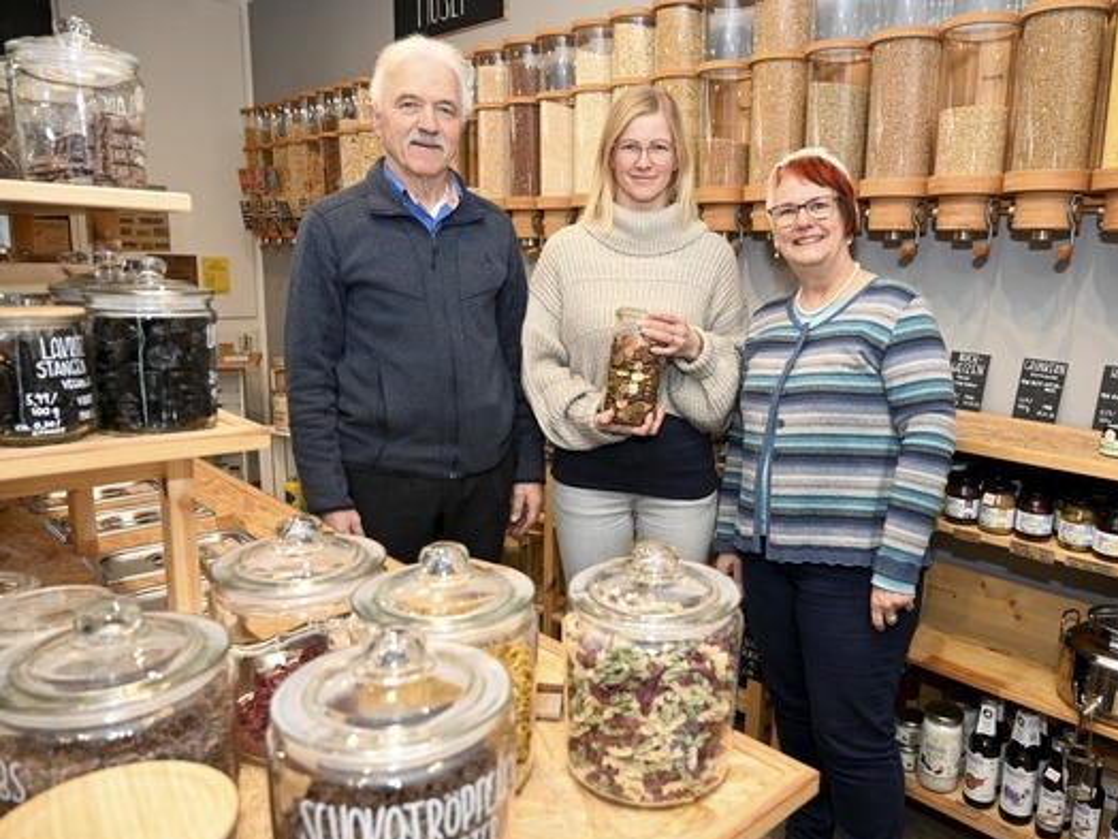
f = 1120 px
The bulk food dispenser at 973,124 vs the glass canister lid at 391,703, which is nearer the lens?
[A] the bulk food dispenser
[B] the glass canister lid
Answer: B
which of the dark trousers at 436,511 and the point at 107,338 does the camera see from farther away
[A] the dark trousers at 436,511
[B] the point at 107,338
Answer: A
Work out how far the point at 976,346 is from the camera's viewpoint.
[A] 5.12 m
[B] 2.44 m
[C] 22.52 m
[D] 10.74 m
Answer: B
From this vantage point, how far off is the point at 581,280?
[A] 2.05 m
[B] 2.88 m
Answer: A
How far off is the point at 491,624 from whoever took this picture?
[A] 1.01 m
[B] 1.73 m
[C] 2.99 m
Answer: A
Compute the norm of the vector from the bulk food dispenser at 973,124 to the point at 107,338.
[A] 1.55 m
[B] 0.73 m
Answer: A
